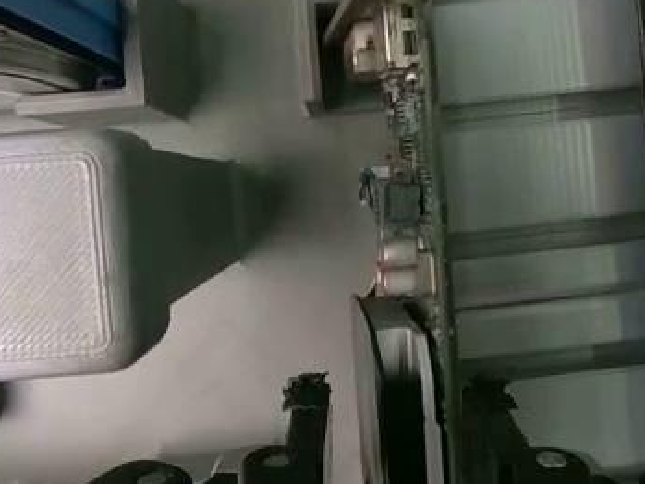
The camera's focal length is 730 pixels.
(1) How far is the spot at pixel (457,176) from me, looking through this camera, in m? No need to be exact. Answer in JSON.
Solution: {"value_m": 0.22}
(2) Tell me how far into the scene the spot at pixel (425,359) sits, measured from the camera. Answer in m. No need to be exact. Answer in JSON.
Solution: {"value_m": 0.15}
(3) Which is further off, the spot at pixel (241,338) or the spot at pixel (6,313)? Answer in JSON.
Solution: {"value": "spot at pixel (241,338)"}
(4) How far off is the spot at pixel (559,39) from whoever took this picture, in m? No need to be exact. Answer in JSON.
Solution: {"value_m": 0.22}
(5) How far would I have to move to get from the spot at pixel (621,159) to the spot at pixel (241,338) in a straight line, in m? No need to be exact. Answer in JSON.
Solution: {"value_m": 0.13}
(6) Checking: how far is the spot at pixel (6,313) from the spot at pixel (564,165), in m? No need to be exact. Answer in JSON.
Solution: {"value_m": 0.18}
